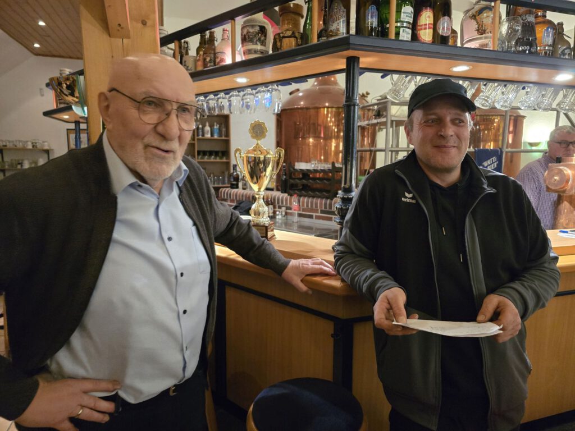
What is the distance between the camera and the black baseball cap near (437, 91)? Answer: 1.40 meters.
What is the distance between the camera and the handwritten note near (453, 328)? Answer: 1.22 meters.
What is the distance between the camera and the glass growler jar near (544, 33)? Answer: 2.11 meters.
What is the distance between the camera and the black metal pipe near (349, 140)? Answer: 1.84 meters.
What is the distance between the camera and the golden trophy cup near (260, 175)? Answer: 2.22 meters.
What is the distance between the camera and the point at (10, 238)? Answer: 1.10 meters.
quick check: the point at (185, 297) or the point at (97, 35) closer to cam? Answer: The point at (185, 297).
